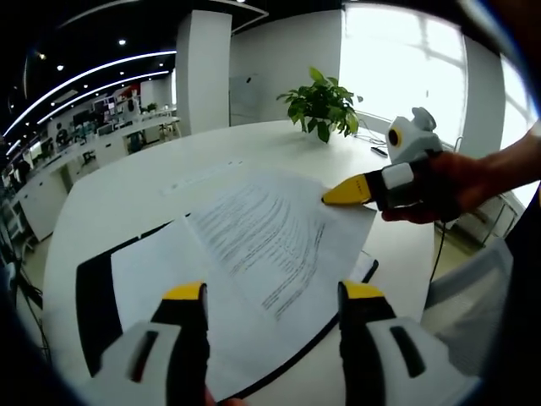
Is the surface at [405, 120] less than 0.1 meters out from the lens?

no

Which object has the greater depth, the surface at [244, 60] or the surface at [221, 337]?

surface at [244, 60]

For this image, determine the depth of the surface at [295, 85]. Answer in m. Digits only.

2.28

